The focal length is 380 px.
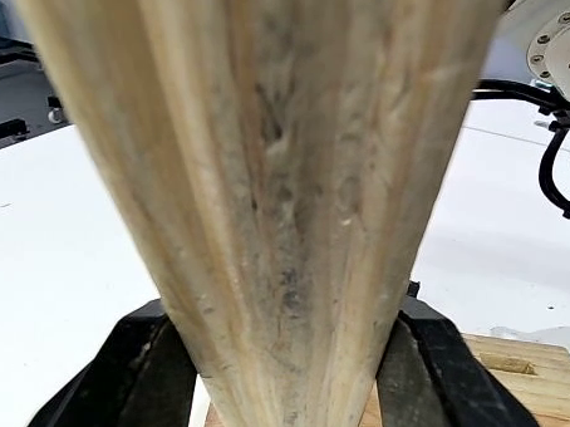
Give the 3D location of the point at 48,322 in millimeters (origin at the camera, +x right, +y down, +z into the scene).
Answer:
(-153, 71, 244)

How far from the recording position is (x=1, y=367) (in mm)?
215

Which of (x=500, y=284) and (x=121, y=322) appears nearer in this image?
(x=121, y=322)

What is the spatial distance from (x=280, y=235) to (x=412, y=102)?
2.3 centimetres

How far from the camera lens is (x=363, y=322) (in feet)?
0.21

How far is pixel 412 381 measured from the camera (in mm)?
61

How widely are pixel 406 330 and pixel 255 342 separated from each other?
0.03 meters

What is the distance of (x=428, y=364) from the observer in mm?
58

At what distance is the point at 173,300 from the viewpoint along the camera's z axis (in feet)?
0.20

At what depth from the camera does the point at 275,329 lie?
6.4 centimetres

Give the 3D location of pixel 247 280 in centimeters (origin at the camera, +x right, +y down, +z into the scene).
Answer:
(-0.6, 1.0, 5.8)

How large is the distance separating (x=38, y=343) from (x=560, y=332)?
0.39 meters

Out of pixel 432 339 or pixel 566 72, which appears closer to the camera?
pixel 432 339

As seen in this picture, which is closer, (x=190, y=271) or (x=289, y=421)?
(x=190, y=271)

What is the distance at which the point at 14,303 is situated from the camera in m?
0.25

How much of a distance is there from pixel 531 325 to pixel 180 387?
329 millimetres

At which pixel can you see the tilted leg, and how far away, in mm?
(269,255), 55 mm

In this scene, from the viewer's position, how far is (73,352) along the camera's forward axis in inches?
9.01
